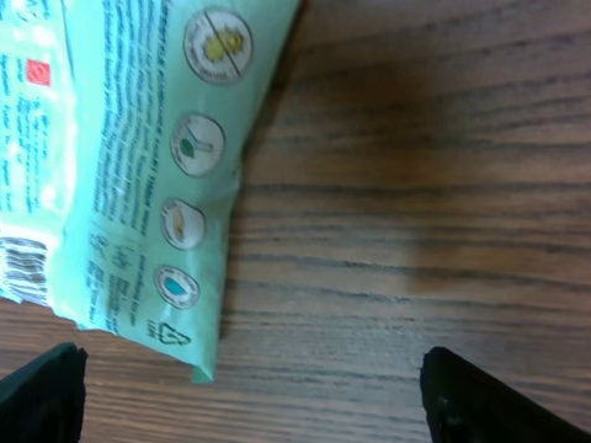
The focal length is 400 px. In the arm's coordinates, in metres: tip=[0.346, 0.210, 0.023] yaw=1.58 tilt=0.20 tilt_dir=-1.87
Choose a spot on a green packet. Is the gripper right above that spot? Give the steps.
Green packet: pixel (115, 85)
Spot straight below the gripper: (282, 299)
Offset right in the image: about -0.033 m
Offset up in the image: about 0.062 m
Image right, in the arm's axes = (cos(yaw), sin(yaw)) = (cos(1.58), sin(1.58)) = (-0.009, 1.000)
Image up, in the arm's axes = (-sin(yaw), cos(yaw)) = (-1.000, -0.009)
Move = offset right * image right + offset up * image up = -0.033 * (-0.009, 1.000) + 0.062 * (-1.000, -0.009) = (-0.062, -0.034) m
Target = tip + move = (0.346, 0.210) + (-0.062, -0.034) = (0.284, 0.176) m
Length of the move = sqrt((-0.062)^2 + (-0.034)^2) = 0.071 m
Lined up (within 0.02 m)? 0.071 >= 0.02, so no
